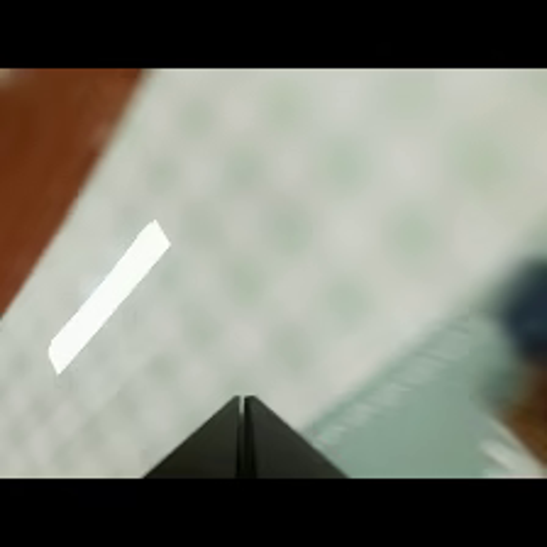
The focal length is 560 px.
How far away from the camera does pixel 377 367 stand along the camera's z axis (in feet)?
1.573

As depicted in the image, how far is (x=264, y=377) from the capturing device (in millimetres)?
553

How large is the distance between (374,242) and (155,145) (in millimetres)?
284

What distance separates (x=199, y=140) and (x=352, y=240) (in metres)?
0.207

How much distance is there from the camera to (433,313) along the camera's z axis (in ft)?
1.472

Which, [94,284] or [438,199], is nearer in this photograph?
[438,199]

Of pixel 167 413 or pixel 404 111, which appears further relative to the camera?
pixel 167 413

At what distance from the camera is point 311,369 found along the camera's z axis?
52.0cm

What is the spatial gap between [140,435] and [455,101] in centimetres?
47.5

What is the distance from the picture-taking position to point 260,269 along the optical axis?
0.547 metres

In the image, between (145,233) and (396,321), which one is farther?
(145,233)

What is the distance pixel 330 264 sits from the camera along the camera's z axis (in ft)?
1.654

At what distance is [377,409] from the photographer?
18.83 inches

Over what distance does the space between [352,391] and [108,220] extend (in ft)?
1.191

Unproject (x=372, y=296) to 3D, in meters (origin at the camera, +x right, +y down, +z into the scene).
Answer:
(0.116, -0.006, 0.480)

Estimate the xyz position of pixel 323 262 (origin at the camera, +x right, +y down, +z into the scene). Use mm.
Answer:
(78, -38, 509)

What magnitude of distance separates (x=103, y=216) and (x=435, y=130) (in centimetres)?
39.8

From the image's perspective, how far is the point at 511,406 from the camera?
413mm

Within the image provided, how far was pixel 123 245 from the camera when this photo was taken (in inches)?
26.23

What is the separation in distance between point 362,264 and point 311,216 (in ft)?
0.219

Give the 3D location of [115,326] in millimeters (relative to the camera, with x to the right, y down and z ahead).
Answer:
(-147, 27, 675)
